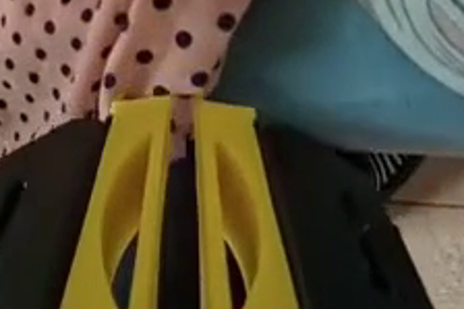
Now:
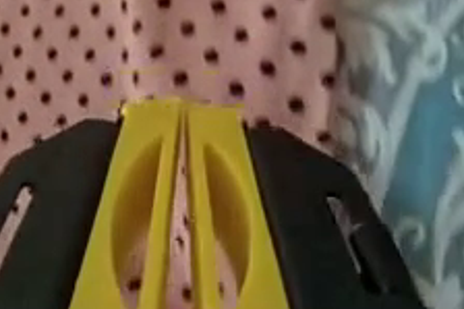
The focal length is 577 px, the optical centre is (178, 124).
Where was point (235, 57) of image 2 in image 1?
out of view
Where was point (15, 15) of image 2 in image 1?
out of view
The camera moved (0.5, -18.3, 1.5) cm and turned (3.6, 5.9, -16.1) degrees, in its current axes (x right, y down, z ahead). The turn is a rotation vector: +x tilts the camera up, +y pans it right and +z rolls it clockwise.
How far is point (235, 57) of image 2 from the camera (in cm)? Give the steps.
In image 1: out of view, so can't triangulate
Depth by eye ≈ 22.4 cm
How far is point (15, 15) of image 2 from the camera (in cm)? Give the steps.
In image 1: out of view, so can't triangulate
Depth by eye ≈ 29.0 cm
